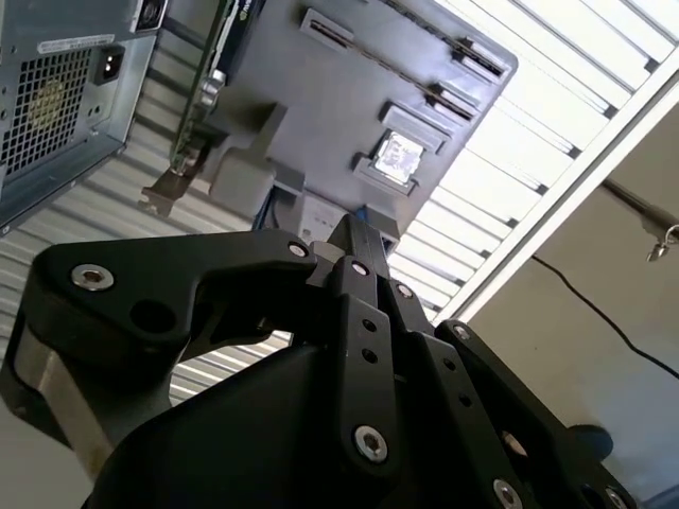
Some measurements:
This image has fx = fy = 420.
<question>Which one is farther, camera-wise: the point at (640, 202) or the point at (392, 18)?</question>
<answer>The point at (640, 202)</answer>
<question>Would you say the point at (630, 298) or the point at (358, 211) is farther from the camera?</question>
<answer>The point at (630, 298)</answer>
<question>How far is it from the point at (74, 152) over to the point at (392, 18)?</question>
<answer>0.245 m</answer>
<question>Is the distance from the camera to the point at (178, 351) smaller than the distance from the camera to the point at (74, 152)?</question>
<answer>Yes</answer>
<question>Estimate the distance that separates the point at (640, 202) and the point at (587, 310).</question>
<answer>1.121 m</answer>
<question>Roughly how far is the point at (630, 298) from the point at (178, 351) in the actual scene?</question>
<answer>1.761 m</answer>
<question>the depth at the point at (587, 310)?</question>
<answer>1.508 m</answer>
